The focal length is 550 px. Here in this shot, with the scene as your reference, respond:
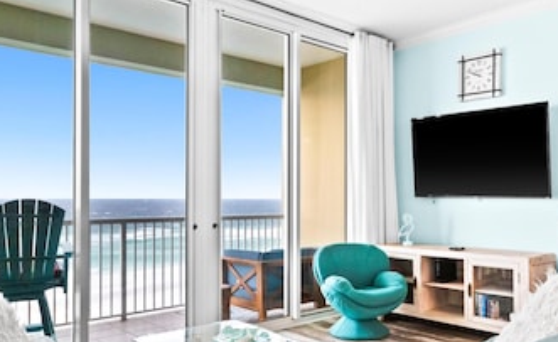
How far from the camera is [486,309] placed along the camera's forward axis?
3.98 m

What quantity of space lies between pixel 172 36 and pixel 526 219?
3.25 meters

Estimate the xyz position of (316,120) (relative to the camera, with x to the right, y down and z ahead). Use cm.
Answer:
(39, -50, 564)

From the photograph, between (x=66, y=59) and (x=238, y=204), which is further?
(x=238, y=204)

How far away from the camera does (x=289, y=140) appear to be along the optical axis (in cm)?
474

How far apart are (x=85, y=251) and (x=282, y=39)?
95.3 inches

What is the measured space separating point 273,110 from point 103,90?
1526 mm

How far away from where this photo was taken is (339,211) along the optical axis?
5.32 m

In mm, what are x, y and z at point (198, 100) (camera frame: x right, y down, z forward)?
(-554, -483, 4053)

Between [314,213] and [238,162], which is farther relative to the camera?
[314,213]

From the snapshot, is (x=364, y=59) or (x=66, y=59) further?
(x=364, y=59)

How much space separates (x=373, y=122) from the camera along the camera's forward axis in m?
5.12

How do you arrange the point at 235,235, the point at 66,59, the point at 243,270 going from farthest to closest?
the point at 235,235
the point at 243,270
the point at 66,59

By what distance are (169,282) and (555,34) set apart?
4079 millimetres

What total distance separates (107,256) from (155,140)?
1166 mm

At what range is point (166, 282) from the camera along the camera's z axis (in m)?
5.48

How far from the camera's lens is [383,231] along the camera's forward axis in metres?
5.08

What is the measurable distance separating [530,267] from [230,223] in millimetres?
3048

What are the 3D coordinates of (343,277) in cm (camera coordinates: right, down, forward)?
(52, 86, 436)

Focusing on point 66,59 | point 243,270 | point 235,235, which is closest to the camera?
point 66,59

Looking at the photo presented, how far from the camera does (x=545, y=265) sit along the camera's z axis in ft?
12.8

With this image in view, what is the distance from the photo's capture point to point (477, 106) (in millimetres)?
4629

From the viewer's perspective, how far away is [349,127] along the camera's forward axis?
518 centimetres
